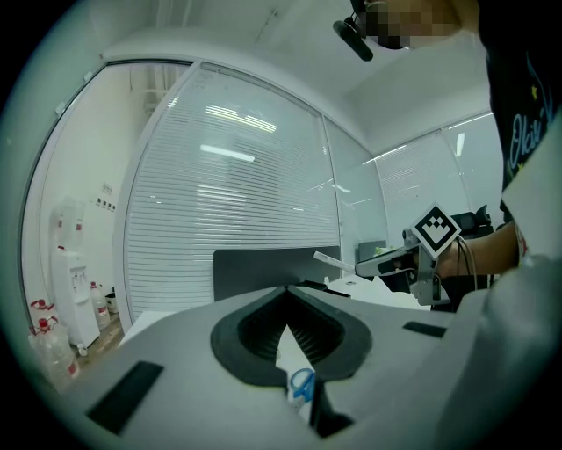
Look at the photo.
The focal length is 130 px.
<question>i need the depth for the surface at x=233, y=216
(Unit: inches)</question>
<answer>23in.</answer>
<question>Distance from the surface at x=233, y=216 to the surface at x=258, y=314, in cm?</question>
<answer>56cm.</answer>
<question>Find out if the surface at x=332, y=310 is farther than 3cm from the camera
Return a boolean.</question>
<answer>True</answer>
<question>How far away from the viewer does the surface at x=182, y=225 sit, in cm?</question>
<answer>46cm.</answer>
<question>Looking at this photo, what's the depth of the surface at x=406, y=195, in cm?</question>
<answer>149cm.</answer>
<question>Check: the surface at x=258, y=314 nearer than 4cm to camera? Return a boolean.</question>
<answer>False</answer>
